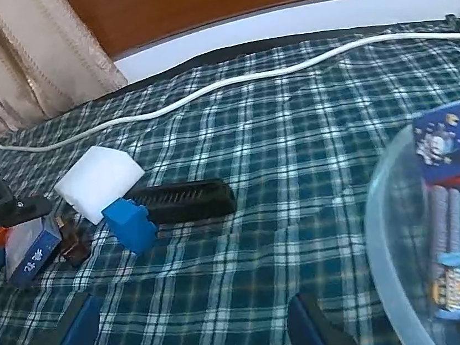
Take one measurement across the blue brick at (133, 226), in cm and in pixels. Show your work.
Real size ≈ 4.3 cm
Edge pixels: (115, 201), (149, 249)
Size in pixels = √((149 - 115)² + (249 - 201)²) = 59 px
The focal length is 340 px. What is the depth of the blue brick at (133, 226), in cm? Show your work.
Distance from the camera = focal length · real size / size in pixels = 340 · 4.3 / 59 = 24.8 cm
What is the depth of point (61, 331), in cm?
8.9
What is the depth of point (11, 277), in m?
0.249
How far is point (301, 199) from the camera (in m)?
0.221
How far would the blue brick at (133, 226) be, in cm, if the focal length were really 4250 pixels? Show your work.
Distance from the camera = focal length · real size / size in pixels = 4250 · 4.3 / 59 = 309.7 cm
